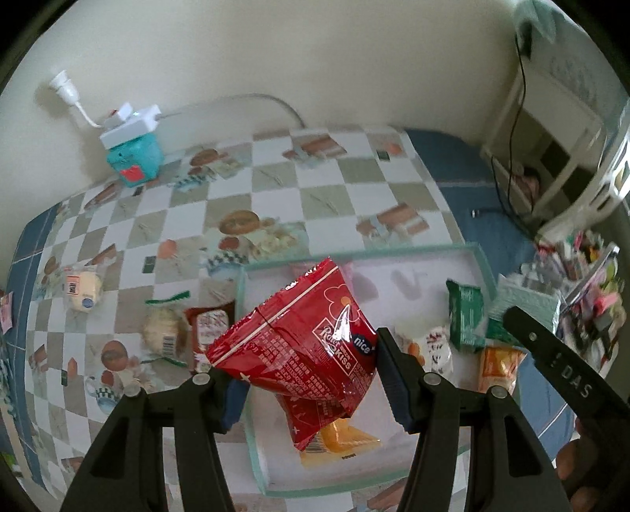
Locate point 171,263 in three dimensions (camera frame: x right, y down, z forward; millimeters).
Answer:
(-180, -9, 267)

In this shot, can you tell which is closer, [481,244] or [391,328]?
[391,328]

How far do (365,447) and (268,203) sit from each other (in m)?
0.301

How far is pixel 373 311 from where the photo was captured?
248mm

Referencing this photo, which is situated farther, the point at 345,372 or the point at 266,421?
the point at 266,421

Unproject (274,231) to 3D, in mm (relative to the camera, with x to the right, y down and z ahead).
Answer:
(-48, -48, 290)

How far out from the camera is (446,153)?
38.7cm

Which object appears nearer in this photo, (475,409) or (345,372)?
(475,409)

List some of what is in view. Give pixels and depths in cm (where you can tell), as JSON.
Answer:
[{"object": "white adapter", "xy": [130, 128], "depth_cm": 23.8}, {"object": "orange packet", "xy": [496, 366], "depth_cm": 18.4}, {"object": "brown packet", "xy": [209, 331], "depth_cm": 21.1}, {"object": "red snack packet", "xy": [307, 347], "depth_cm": 9.4}, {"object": "green packet", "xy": [467, 315], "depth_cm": 21.9}, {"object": "pale yellow packet", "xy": [85, 288]}]

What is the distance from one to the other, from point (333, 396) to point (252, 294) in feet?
0.572

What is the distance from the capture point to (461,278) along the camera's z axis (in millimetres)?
267

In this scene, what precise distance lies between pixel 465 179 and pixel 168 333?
506mm

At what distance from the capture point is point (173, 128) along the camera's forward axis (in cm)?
32.5

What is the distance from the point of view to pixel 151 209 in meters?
0.306

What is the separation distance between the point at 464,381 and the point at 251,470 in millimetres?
245

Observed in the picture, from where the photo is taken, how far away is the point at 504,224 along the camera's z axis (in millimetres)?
317

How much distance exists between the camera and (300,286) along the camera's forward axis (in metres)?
0.105

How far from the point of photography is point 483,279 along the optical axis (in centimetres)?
25.4
